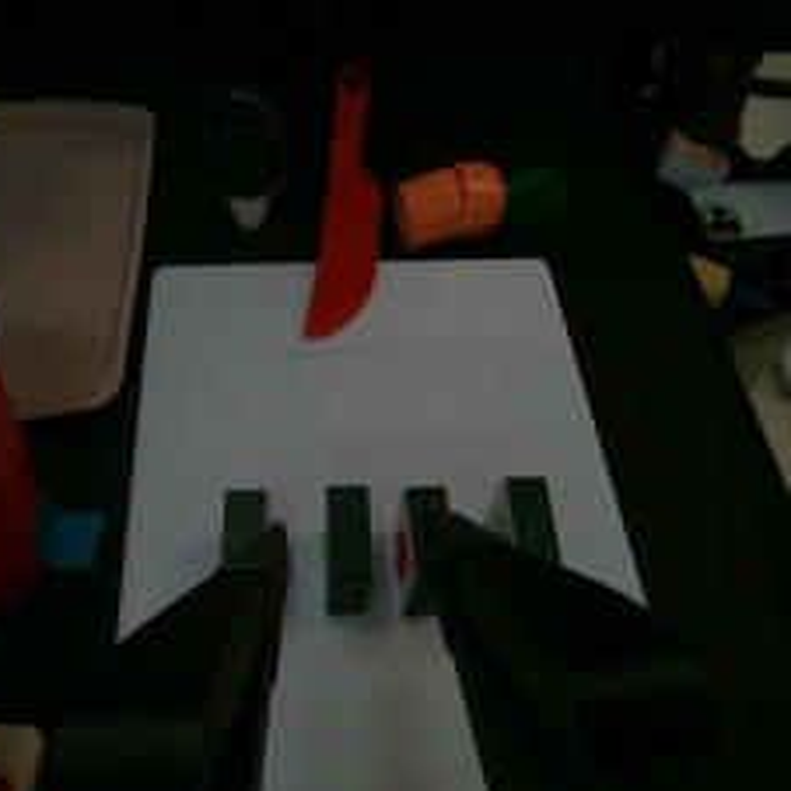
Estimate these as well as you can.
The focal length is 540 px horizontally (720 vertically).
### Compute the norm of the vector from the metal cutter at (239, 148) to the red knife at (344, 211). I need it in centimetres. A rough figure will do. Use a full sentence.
Measured point to point, the metal cutter at (239, 148) and the red knife at (344, 211) are 9 cm apart.

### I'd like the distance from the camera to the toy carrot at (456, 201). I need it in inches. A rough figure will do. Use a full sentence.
Along the camera's viewing axis, the toy carrot at (456, 201) is 13 in out.

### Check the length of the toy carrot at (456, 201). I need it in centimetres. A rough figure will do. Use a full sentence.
From one end to the other, the toy carrot at (456, 201) is roughly 12 cm.

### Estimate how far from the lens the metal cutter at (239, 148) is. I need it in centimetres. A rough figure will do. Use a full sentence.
The metal cutter at (239, 148) is at a depth of 38 cm.

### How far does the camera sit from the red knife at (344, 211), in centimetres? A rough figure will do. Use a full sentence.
The red knife at (344, 211) lies at roughly 35 cm from the camera.

